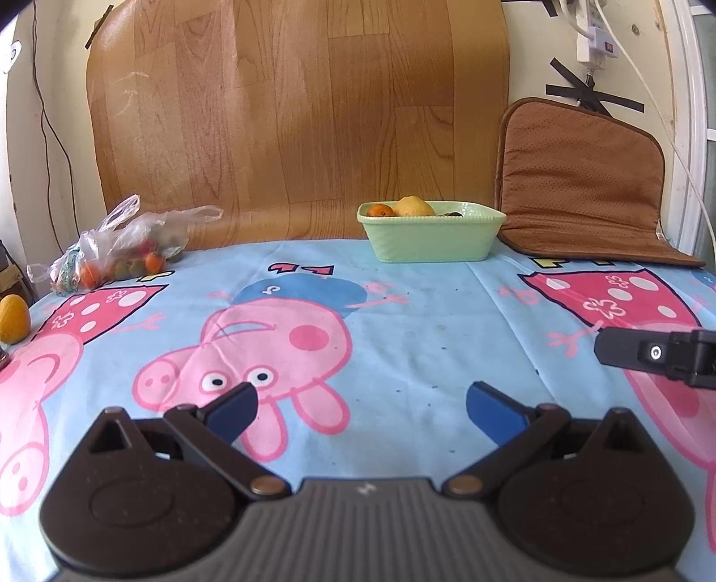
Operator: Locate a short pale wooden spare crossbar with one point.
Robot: There isn't a short pale wooden spare crossbar in this view.
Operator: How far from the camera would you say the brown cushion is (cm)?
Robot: I'd estimate 43.3 cm.
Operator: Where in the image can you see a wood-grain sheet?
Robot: <295, 117>
